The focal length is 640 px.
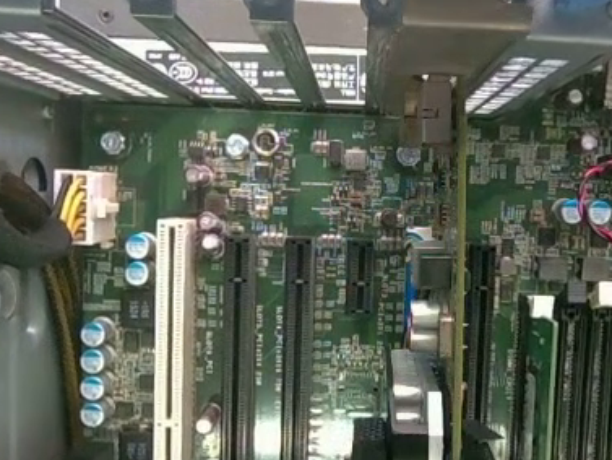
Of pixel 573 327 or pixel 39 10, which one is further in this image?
pixel 573 327

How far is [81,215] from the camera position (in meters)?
0.201

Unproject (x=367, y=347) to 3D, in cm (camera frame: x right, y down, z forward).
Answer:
(2.2, 4.0, 22.0)

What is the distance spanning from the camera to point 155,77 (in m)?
0.179

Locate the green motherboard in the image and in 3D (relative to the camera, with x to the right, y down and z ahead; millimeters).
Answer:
(310,166), at (2, -21, 220)

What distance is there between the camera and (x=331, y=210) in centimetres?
22.0

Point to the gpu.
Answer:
[421, 394]

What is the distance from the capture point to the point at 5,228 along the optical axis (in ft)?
0.545

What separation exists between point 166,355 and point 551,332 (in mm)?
123

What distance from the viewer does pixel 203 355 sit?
224mm

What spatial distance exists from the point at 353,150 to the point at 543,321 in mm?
84

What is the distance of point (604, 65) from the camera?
19.5cm

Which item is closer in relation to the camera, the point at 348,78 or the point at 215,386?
the point at 348,78

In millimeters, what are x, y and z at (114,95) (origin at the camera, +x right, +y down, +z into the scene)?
(-59, -42, 207)

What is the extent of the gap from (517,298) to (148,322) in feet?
0.413

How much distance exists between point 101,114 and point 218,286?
70mm

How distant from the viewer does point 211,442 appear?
22.4cm

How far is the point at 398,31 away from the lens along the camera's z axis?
0.112 meters
